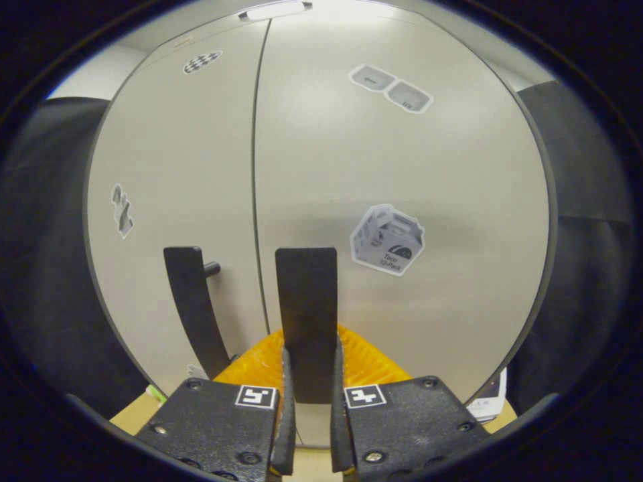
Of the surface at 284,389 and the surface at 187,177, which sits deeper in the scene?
the surface at 187,177

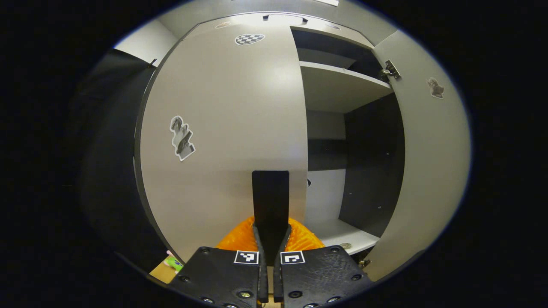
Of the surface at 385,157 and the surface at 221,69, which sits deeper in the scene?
the surface at 385,157

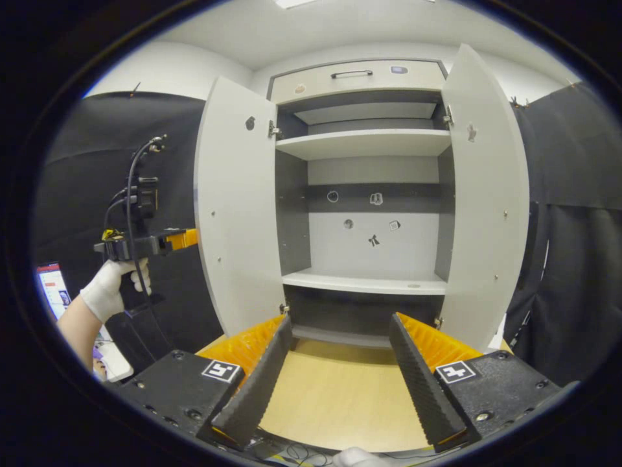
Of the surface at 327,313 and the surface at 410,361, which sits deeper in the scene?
the surface at 327,313

